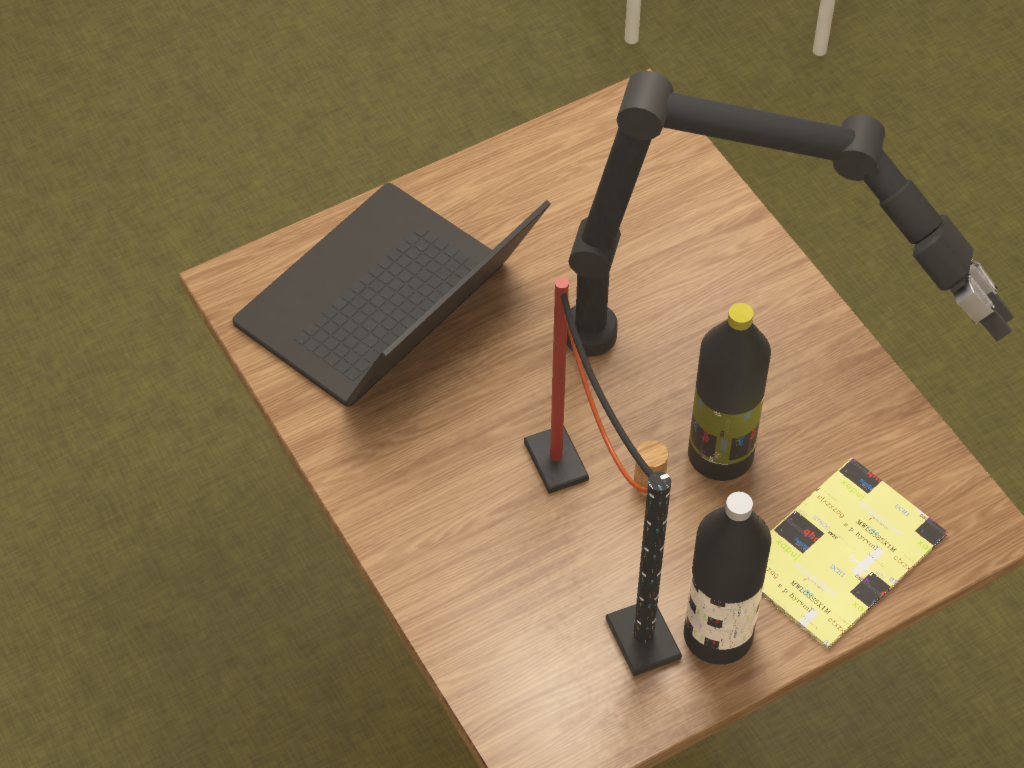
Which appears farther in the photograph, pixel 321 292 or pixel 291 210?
pixel 291 210

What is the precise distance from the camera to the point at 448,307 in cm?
295.4

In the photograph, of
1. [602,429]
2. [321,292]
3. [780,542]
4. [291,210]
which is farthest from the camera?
[291,210]

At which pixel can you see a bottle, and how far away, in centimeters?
(726,581), 258.5 centimeters

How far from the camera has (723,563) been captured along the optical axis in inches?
100.83

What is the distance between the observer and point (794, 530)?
285.5cm

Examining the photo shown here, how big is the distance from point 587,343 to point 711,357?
31.1cm

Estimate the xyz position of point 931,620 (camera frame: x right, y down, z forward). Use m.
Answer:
(0.704, 0.397, 3.700)

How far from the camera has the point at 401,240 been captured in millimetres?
3126

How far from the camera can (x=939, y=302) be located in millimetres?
4084

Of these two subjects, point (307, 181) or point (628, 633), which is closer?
point (628, 633)

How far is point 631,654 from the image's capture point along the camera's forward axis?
2.74 m

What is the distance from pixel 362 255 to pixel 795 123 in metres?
0.70

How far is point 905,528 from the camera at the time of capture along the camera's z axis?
2857mm

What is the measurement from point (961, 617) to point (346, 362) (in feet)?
4.19

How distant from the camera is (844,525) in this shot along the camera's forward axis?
9.381 ft

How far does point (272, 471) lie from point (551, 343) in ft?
3.21

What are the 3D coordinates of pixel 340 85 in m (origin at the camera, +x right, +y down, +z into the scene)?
(-0.342, -0.595, 4.393)
